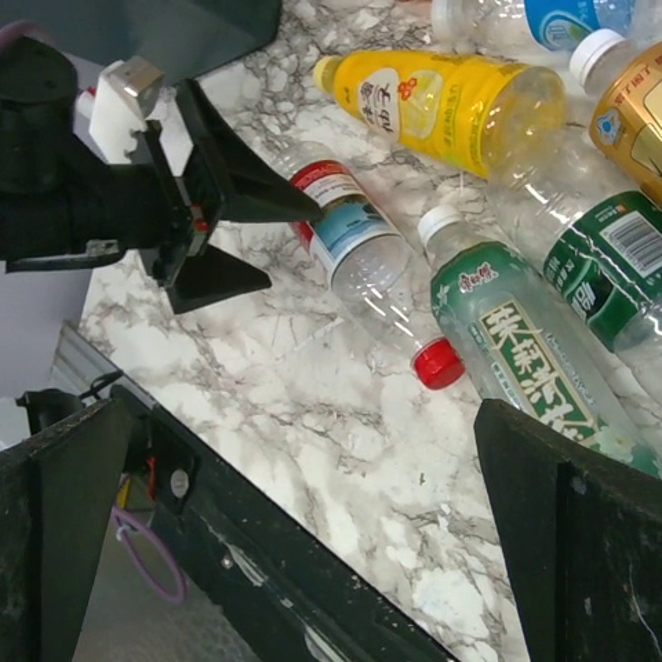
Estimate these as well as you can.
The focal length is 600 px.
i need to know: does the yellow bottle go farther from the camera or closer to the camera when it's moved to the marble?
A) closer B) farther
B) farther
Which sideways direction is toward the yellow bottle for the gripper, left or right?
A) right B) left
A) right
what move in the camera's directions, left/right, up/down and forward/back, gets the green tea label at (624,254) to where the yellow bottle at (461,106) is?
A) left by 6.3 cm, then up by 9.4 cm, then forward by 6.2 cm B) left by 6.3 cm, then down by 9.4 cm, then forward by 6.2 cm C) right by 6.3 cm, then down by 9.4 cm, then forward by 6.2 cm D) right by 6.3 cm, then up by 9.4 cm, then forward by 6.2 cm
A) left by 6.3 cm, then up by 9.4 cm, then forward by 6.2 cm
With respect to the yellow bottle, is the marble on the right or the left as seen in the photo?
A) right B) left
B) left
